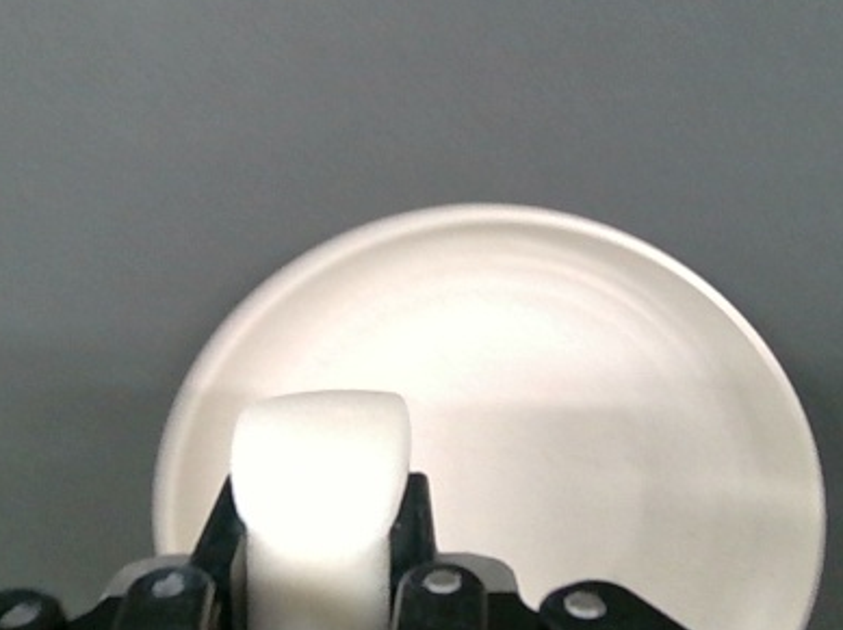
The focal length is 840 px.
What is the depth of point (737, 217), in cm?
26.0
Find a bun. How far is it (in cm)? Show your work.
Pixel: (319, 525)
Edges: (245, 569), (391, 569)
Span in the image = 391 - 245 = 146 px
Real span ≈ 2.4 cm
Distance = focal length · real span / span in the image = 840 · 2.4 / 146 = 13.8 cm
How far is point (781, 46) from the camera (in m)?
0.25
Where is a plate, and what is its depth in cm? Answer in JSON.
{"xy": [592, 405], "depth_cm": 26.6}
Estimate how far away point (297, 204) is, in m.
0.27
